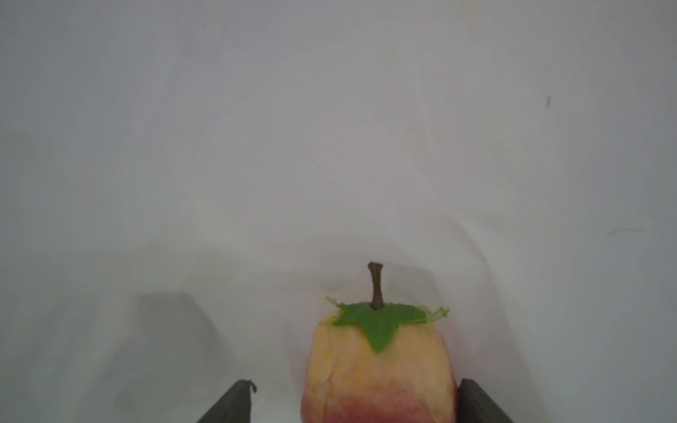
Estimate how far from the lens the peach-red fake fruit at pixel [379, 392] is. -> 6.8 cm.
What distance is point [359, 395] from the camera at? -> 6.8 cm.
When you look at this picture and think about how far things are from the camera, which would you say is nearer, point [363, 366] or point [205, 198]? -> Point [363, 366].
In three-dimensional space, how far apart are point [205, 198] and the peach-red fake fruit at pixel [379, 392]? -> 14.3 cm.
